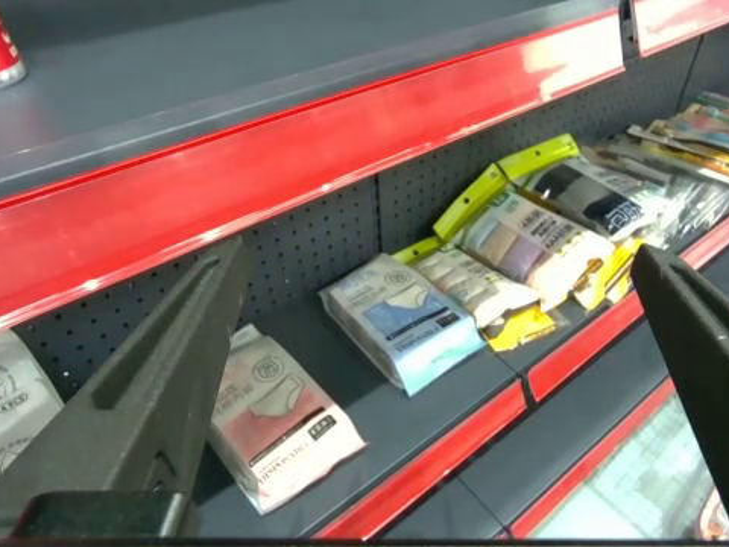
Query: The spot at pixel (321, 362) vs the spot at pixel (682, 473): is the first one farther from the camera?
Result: Nope.
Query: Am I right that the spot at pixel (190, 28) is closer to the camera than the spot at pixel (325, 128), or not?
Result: Nope.
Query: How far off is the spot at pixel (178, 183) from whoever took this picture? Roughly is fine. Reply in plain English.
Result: The distance from the camera to the spot at pixel (178, 183) is 208 mm.
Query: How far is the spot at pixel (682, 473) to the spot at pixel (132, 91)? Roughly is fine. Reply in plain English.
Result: The vector from the spot at pixel (682, 473) to the spot at pixel (132, 91) has a length of 1187 mm.
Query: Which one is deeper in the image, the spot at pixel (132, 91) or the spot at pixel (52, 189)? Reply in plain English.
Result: Of the spot at pixel (52, 189) and the spot at pixel (132, 91), the more distant from the viewpoint is the spot at pixel (132, 91).
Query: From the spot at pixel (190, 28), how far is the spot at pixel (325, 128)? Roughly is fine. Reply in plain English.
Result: The straight-line distance between the spot at pixel (190, 28) and the spot at pixel (325, 128) is 136 mm.
